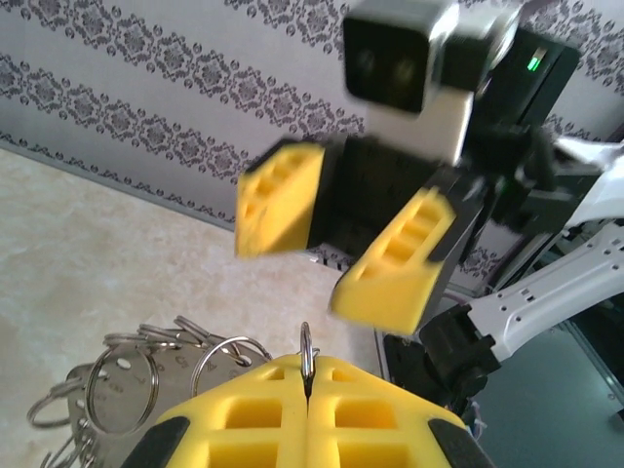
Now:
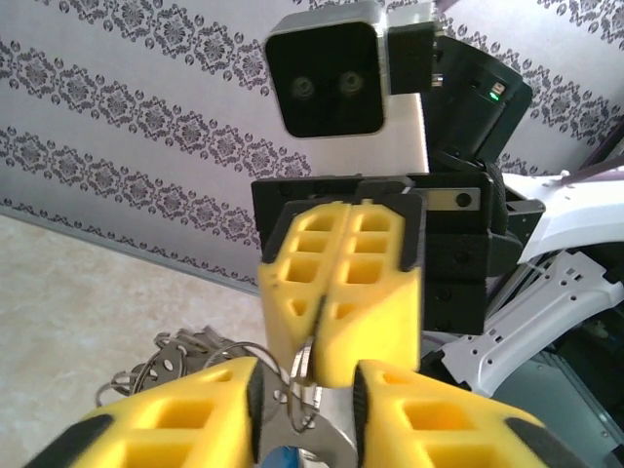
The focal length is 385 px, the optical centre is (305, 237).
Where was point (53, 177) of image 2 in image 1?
[68, 118]
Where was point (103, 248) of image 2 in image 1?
[121, 192]
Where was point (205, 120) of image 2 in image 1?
[226, 60]
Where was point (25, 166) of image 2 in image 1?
[40, 105]
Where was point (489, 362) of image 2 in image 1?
[518, 319]
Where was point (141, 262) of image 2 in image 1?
[159, 208]
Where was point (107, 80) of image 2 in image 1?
[124, 12]
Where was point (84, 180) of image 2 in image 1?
[100, 122]
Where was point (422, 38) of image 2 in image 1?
moved
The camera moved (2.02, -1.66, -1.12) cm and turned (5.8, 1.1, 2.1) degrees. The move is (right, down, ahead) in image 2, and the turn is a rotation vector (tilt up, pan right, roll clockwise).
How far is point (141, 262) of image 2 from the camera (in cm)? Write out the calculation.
Match in image 1: (159, 208)
Lens distortion: small
Without the rotation = (159, 208) rotated by (-5.8, -1.1, -2.1) degrees = (150, 252)
Disparity in y = 252 - 262 = -10 px
Pixels from centre = 252 - 237 = 15 px
Depth = (focal length * move down - pixels from centre * move ahead) / disparity = (385 * (-1.66) - 15 * (-1.12)) / (-10) = (-639.1 - (-16.8)) / (-10) = -622.3 / (-10) = 62.2 cm
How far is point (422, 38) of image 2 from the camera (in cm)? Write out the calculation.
Match in image 1: it moved, so can't triangulate
Estimated depth: about 12.7 cm
